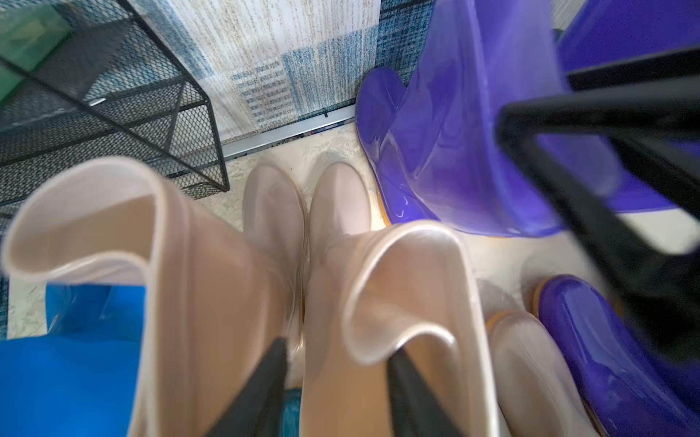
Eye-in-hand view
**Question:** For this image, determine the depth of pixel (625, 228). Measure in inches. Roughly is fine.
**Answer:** Somewhere near 3in.

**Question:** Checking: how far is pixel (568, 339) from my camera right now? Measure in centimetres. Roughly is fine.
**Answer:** Somewhere near 27cm.

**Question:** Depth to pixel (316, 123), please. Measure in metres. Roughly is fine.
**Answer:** Maybe 0.41m.

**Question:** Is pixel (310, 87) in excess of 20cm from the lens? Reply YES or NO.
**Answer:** YES.

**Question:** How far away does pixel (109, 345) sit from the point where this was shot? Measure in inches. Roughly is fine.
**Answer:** Around 9in.

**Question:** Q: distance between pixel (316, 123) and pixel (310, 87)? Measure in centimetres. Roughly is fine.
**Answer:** 6cm or so.

